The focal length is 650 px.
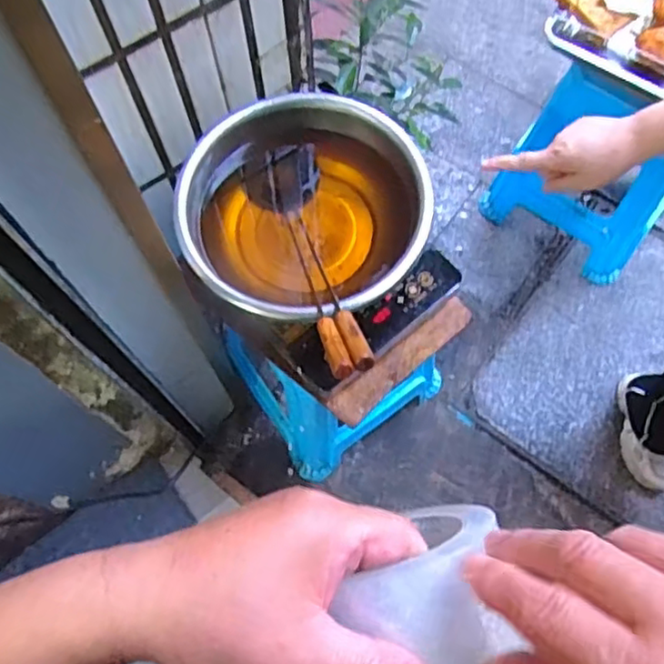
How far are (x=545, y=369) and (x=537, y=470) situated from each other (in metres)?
0.23

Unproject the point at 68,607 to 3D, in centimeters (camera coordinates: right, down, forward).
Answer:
(-9.8, 10.2, 24.3)

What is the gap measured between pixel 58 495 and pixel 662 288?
4.643 ft

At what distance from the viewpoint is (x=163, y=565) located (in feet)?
0.81

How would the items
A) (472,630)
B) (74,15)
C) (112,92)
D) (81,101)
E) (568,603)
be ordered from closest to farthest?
(568,603) → (472,630) → (81,101) → (74,15) → (112,92)

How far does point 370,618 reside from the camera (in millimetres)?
265

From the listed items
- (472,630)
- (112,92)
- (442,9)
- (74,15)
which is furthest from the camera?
(442,9)

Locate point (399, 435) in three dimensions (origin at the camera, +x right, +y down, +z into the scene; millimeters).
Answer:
(149, 227, 1443)

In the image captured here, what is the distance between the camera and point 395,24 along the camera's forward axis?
1.24 meters

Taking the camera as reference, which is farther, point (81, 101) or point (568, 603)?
point (81, 101)

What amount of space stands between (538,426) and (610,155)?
89.2 cm

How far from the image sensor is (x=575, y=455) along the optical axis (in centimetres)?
141.2

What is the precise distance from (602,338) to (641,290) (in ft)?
0.58

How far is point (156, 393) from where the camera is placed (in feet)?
3.42

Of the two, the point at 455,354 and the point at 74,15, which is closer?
the point at 74,15

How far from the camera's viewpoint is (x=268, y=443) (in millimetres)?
1438

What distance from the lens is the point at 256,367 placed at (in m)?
1.31

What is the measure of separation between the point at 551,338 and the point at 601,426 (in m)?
0.23

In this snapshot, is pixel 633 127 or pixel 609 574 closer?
pixel 609 574

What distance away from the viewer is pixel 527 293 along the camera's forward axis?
157.4 cm

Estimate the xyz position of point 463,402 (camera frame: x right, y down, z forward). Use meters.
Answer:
(0.293, 0.157, 1.462)

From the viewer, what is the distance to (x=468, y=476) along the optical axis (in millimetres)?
1406

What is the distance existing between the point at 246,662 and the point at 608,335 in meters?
1.46
